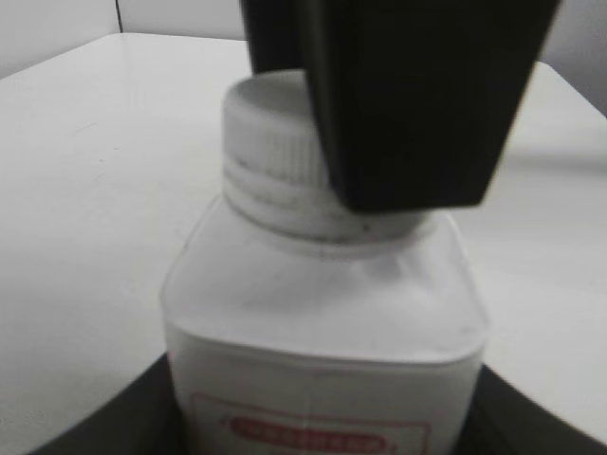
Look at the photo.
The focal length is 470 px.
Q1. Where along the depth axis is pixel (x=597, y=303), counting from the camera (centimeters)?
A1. 23.4 cm

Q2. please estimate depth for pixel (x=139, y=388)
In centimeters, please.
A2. 12.0 cm

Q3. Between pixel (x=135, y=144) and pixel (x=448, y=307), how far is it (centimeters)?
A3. 27.3 cm

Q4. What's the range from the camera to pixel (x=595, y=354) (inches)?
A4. 8.1 in

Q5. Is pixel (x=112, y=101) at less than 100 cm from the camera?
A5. yep

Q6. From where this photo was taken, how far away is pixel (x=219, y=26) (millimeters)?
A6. 703 mm

